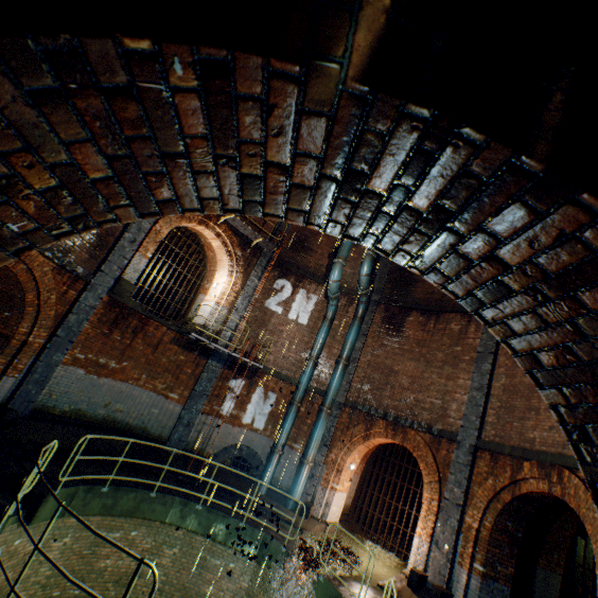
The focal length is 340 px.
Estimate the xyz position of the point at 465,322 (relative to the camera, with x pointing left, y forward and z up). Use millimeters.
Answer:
(-6700, 13295, -968)

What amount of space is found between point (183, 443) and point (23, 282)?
7945 mm

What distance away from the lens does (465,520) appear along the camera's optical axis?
31.6ft

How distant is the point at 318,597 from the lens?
8.57 metres

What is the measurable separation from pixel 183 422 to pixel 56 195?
13.9m

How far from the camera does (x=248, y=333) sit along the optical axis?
14230 mm

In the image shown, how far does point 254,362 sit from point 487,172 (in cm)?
1477

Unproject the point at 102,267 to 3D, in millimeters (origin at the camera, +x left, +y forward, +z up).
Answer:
(6212, 11045, 978)

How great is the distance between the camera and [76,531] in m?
8.79

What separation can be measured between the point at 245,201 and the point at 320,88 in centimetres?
60

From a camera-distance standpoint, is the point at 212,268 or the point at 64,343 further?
the point at 212,268

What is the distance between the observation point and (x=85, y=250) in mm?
10568

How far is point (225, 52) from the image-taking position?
0.79 m

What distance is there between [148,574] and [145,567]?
202 mm

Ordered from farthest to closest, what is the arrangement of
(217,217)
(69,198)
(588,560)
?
(217,217)
(588,560)
(69,198)

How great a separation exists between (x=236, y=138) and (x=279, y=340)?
14.8m

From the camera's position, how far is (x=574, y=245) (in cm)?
90

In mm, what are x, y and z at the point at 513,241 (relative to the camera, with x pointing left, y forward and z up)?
(-654, 1007, 175)

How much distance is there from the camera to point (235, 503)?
11866 millimetres

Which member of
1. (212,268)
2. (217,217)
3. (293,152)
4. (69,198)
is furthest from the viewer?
(212,268)

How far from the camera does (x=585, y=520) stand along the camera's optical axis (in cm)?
682

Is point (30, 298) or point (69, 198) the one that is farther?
point (30, 298)

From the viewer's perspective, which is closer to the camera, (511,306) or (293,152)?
(293,152)
